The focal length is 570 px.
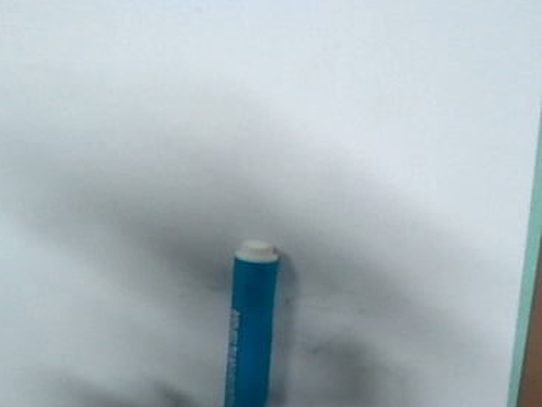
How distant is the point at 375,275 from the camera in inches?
8.36

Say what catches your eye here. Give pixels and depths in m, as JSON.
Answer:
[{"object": "blue marker", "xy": [250, 379], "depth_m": 0.204}]

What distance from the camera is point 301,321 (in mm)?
215

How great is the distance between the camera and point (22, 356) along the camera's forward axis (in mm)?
219

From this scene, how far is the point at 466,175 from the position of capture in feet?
0.68

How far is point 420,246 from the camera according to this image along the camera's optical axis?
211 mm

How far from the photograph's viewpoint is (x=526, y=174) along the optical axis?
208 mm

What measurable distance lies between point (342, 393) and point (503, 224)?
8.9cm

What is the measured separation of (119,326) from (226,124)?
87 millimetres

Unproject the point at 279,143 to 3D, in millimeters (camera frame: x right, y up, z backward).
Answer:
(3, 21, -209)

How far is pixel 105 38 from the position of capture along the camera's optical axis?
20.8 centimetres

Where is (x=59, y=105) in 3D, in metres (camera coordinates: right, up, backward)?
(-0.076, 0.035, -0.210)

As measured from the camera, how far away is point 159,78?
0.21m

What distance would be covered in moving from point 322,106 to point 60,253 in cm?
11.1
